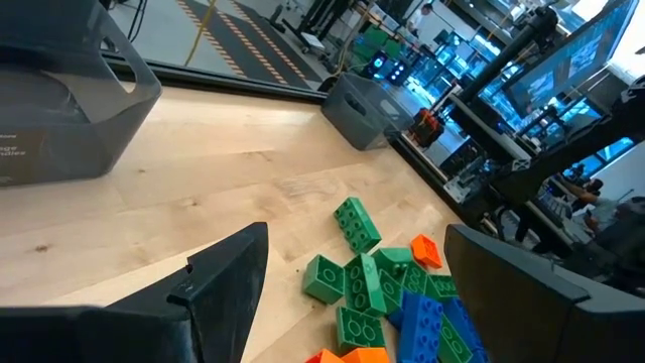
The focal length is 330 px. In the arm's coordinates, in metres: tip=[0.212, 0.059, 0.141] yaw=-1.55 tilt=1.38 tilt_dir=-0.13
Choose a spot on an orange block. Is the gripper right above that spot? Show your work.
Orange block: at (424, 247)
Going straight down, the gripper lands: below the image
Offset right in the image: about 0.258 m
Offset up in the image: about 0.256 m
Image right, in the arm's axes = (cos(yaw), sin(yaw)) = (cos(-1.55), sin(-1.55)) = (0.021, -1.000)
Image up, in the arm's axes = (-sin(yaw), cos(yaw)) = (1.000, 0.021)
Move = offset right * image right + offset up * image up = 0.258 * (0.021, -1.000) + 0.256 * (1.000, 0.021) = (0.261, -0.253) m
Target = tip + move = (0.212, 0.059) + (0.261, -0.253) = (0.473, -0.194) m
Length of the move = sqrt(0.261^2 + (-0.253)^2) = 0.363 m
Lined up (within 0.02 m)? 0.363 >= 0.02, so no
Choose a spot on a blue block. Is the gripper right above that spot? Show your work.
Blue block: at (421, 309)
Going straight down, the gripper lands: below the image
Offset right in the image: about 0.190 m
Offset up in the image: about 0.118 m
Image right, in the arm's axes = (cos(yaw), sin(yaw)) = (cos(-1.55), sin(-1.55)) = (0.021, -1.000)
Image up, in the arm's axes = (-sin(yaw), cos(yaw)) = (1.000, 0.021)
Move = offset right * image right + offset up * image up = 0.190 * (0.021, -1.000) + 0.118 * (1.000, 0.021) = (0.122, -0.188) m
Target = tip + move = (0.212, 0.059) + (0.122, -0.188) = (0.334, -0.129) m
Length of the move = sqrt(0.122^2 + (-0.188)^2) = 0.224 m
Lined up (within 0.02 m)? 0.224 >= 0.02, so no
